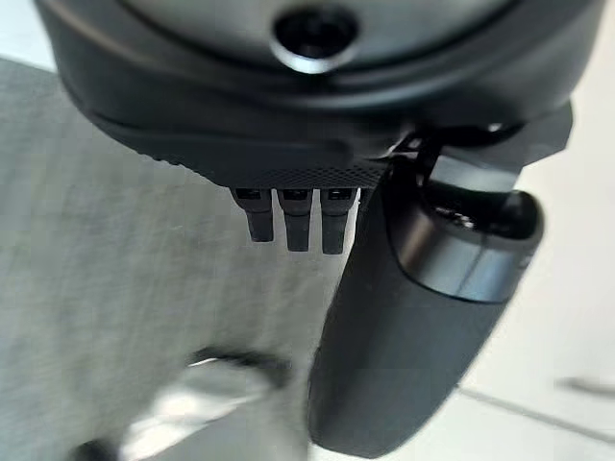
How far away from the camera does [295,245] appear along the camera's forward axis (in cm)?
18.2

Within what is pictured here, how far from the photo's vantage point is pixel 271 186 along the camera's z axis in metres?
0.090

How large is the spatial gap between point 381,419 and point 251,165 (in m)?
0.079

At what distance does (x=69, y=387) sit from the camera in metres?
0.492

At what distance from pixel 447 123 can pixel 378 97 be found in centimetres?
1.6

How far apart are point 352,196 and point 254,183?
41 millimetres

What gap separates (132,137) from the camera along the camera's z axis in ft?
0.199

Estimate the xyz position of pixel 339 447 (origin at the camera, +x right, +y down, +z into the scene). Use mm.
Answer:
(6, 69, 97)

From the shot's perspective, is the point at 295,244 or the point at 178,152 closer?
the point at 178,152

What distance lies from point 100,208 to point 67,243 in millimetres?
80

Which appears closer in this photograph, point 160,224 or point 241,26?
point 241,26

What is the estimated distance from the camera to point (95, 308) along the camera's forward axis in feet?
1.688

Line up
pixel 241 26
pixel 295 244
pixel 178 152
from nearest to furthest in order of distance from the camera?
pixel 241 26
pixel 178 152
pixel 295 244

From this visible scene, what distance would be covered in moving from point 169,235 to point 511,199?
60.2cm

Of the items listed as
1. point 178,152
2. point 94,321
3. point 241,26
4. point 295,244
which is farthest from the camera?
point 94,321

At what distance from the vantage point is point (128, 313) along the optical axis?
52.6 cm

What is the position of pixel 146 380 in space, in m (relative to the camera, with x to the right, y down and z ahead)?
(-0.312, 0.253, 0.520)

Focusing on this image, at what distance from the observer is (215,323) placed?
568 mm

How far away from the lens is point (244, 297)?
59.1 centimetres

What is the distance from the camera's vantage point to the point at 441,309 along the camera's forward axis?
0.061 metres

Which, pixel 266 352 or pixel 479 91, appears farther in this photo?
pixel 266 352

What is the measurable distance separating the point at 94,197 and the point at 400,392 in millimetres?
645

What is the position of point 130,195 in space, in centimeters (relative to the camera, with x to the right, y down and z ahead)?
(-36.0, -8.3, 55.2)
